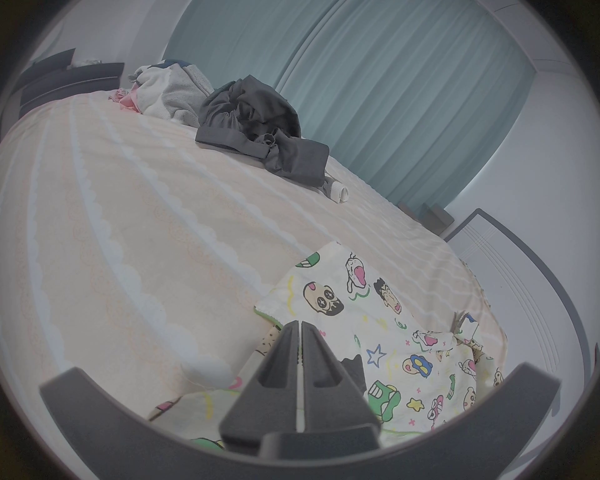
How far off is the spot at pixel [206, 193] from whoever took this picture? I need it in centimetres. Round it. 18
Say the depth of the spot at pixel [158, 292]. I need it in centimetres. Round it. 9
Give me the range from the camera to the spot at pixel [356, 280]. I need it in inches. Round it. 7
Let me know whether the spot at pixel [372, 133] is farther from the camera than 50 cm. Yes
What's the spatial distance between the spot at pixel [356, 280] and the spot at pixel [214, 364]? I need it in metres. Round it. 0.17
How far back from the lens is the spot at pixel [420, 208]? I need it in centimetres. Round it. 129
